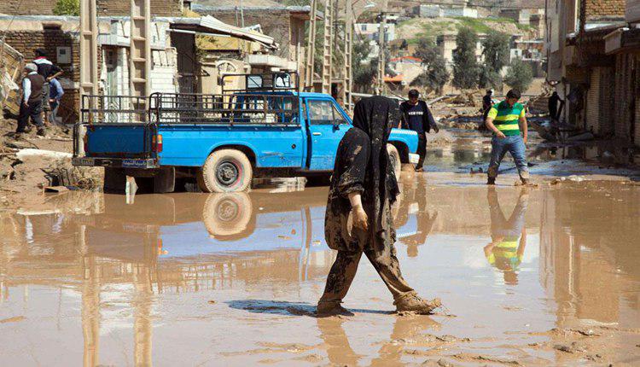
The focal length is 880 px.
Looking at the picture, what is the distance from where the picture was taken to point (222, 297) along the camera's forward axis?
723 centimetres

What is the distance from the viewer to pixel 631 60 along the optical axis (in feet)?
85.5

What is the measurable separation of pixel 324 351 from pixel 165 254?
4006 mm

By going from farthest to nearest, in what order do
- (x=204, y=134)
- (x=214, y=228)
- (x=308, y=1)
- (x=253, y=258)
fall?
(x=308, y=1) → (x=204, y=134) → (x=214, y=228) → (x=253, y=258)

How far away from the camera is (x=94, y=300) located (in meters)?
6.98

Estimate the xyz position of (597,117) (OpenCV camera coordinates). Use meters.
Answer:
(9.96, -2.37, 31.64)

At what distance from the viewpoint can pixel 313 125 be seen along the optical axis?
1578 cm

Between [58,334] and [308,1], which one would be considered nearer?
[58,334]

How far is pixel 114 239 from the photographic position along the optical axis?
401 inches

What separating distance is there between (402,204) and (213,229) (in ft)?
11.7

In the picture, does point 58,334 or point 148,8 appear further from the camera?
point 148,8

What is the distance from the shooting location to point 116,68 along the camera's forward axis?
1080 inches

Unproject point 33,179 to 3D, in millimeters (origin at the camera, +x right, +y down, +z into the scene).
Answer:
(-5120, -69, 15781)

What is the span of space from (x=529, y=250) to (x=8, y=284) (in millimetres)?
5277

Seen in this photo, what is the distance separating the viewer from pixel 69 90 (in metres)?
25.9

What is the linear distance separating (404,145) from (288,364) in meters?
13.3

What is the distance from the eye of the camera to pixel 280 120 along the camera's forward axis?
15.8 metres

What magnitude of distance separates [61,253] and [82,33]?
9713mm

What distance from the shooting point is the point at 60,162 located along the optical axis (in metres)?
16.5

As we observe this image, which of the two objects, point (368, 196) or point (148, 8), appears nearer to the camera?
point (368, 196)

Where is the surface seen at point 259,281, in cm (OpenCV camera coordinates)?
(-54, 88, 796)

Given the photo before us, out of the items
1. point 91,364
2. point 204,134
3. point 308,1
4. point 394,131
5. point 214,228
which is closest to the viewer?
point 91,364

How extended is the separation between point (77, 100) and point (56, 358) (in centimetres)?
2154
